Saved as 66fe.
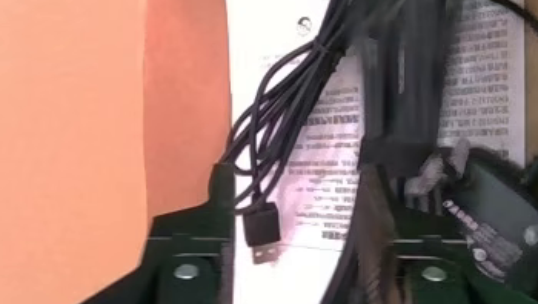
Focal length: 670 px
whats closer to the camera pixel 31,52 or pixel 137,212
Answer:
pixel 137,212
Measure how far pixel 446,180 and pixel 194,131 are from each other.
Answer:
around 128 millimetres
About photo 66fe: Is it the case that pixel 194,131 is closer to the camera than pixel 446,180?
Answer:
no
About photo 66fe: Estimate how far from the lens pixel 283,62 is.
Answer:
around 279 millimetres
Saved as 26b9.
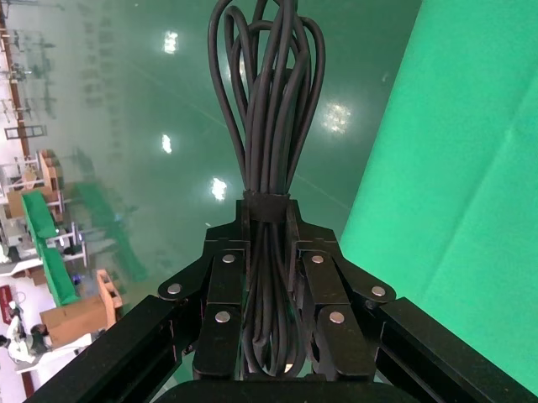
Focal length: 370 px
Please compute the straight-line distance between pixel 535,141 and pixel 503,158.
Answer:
around 25 millimetres
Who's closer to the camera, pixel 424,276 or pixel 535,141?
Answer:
pixel 535,141
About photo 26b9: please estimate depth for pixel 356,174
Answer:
around 437 millimetres
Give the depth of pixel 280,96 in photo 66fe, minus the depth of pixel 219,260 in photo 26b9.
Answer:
154 millimetres
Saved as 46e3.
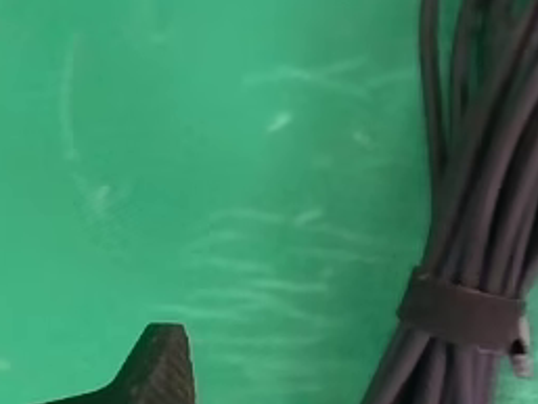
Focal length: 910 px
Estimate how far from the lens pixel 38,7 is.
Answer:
around 211 millimetres
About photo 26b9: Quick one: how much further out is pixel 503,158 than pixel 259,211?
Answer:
around 160 millimetres
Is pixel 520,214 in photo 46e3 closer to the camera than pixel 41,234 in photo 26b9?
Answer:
yes
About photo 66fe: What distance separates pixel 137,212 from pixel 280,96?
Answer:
around 82 millimetres
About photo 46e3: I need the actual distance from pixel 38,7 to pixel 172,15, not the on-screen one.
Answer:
around 30 millimetres
